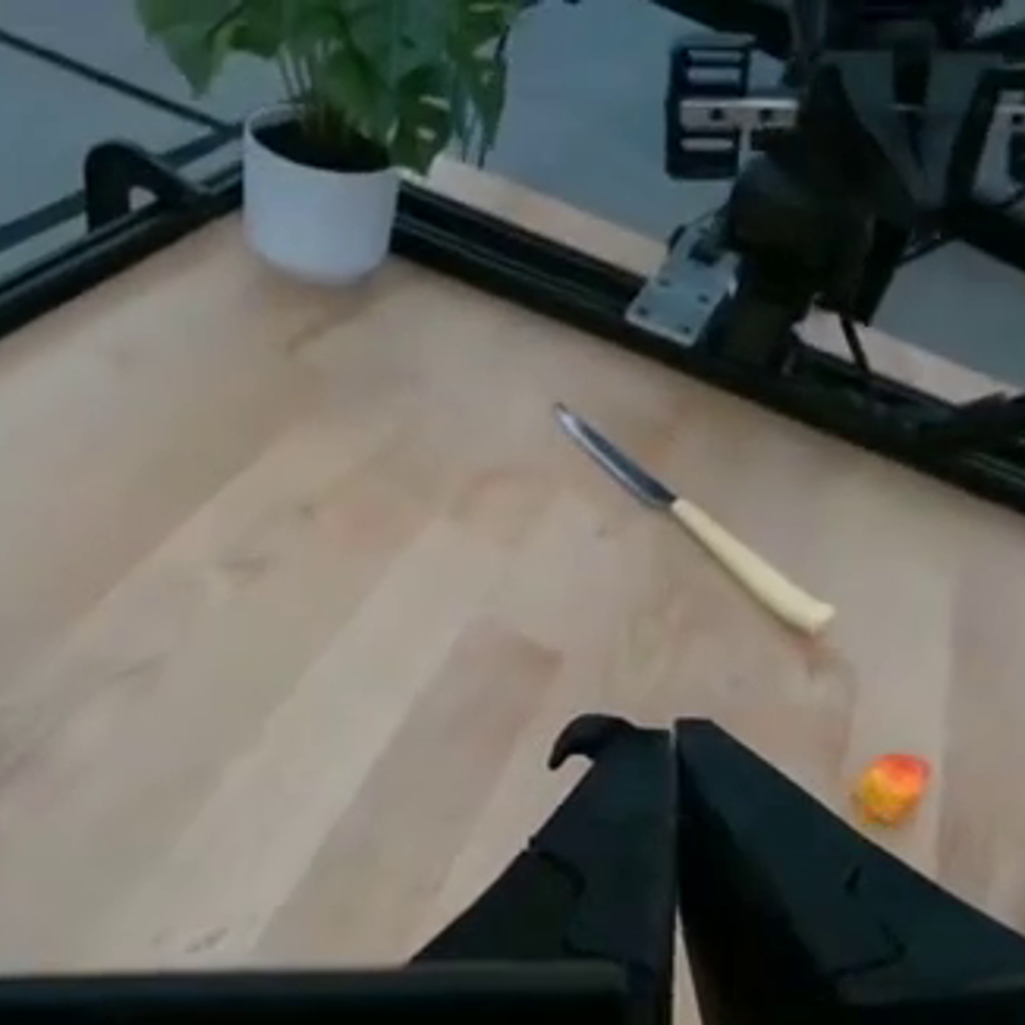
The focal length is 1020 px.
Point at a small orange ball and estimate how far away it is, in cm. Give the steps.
Location: (894, 781)
Opposite edges: (867, 813), (920, 760)
Span in the image = √((920 − 867)² + (813 − 760)²) = 75 px
Real span ≈ 3.4 cm
Distance from the camera = focal length × real span / span in the image = 1020 × 3.4 / 75 = 46.2 cm
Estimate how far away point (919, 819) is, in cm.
46.0
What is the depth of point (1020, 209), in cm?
94.2
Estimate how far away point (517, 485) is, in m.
0.560
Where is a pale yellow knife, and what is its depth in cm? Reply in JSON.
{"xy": [797, 608], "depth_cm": 52.9}
